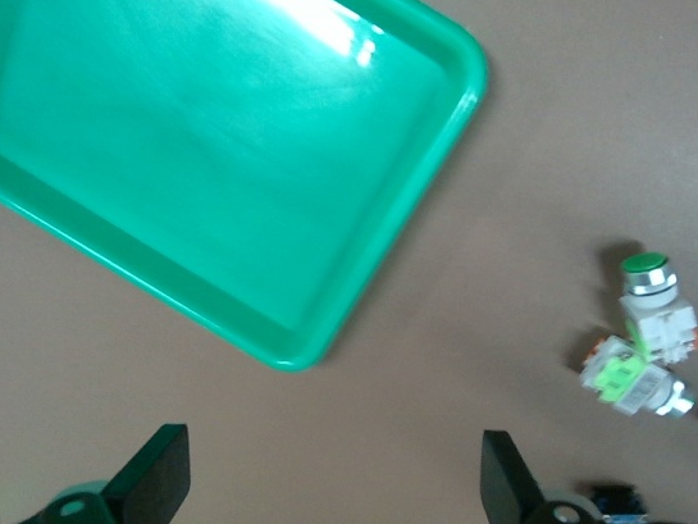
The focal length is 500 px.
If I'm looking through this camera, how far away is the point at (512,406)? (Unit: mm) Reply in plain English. Its depth is about 361 mm.
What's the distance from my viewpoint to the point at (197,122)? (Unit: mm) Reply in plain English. 340 mm or so.
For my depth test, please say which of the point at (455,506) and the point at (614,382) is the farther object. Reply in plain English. My answer is the point at (455,506).
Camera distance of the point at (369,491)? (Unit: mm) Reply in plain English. Roughly 411 mm from the viewpoint.
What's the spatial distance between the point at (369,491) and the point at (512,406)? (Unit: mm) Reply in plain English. About 144 mm apart.
